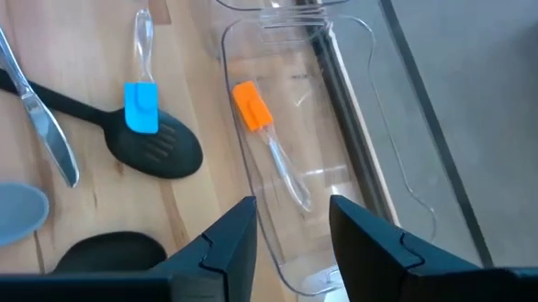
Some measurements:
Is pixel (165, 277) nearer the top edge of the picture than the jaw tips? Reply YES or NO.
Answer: NO
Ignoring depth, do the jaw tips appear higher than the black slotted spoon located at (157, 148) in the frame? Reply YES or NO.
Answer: NO
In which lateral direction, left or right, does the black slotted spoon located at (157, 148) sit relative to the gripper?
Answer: left
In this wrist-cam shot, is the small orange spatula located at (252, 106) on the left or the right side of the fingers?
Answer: left
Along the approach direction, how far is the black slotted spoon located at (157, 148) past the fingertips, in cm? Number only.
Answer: 19.8
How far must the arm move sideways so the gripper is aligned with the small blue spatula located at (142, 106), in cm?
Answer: 14.1 to the left
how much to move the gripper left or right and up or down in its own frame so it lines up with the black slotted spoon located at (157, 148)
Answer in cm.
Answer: 12.8 to the left, 4.1 down
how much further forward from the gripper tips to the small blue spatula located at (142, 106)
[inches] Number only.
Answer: 8.2
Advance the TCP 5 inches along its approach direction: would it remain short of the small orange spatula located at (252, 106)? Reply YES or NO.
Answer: YES
